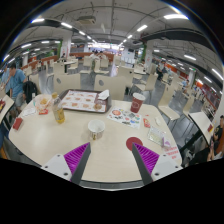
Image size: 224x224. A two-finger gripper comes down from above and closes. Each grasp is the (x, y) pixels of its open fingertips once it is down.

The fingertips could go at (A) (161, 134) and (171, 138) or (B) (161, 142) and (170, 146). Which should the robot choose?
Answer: B

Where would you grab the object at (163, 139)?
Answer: [[160, 140], [171, 145]]

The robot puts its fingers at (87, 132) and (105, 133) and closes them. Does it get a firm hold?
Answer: Yes

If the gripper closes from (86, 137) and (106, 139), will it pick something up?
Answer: No

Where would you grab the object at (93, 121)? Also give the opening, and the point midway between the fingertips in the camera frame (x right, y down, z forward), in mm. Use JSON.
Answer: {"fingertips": [[87, 130], [105, 131]], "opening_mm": 90, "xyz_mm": [-81, 98, 424]}

